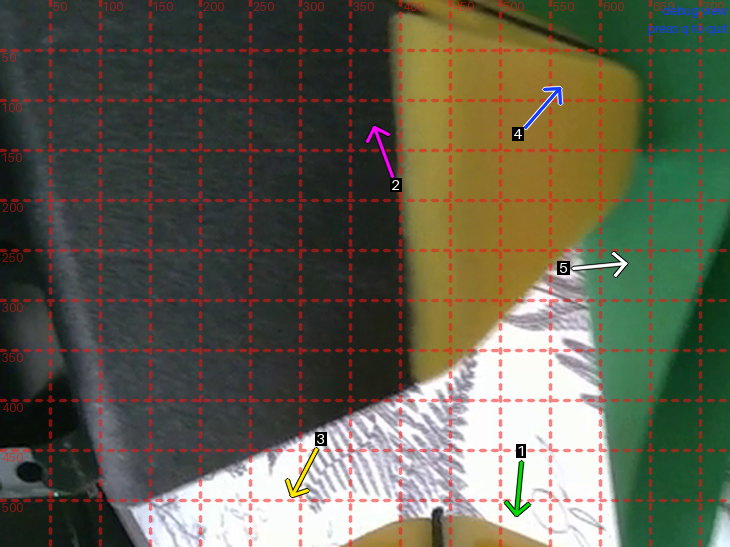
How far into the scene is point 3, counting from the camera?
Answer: Roughly 21.7 centimeters.
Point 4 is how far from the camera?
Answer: Around 7.1 centimeters.
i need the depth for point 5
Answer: Point 5 sits about 10.0 centimeters away.
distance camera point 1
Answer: 13.7 centimeters.
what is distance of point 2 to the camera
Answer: Roughly 6.2 centimeters.
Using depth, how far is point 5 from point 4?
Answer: Roughly 3.7 centimeters in a straight line.
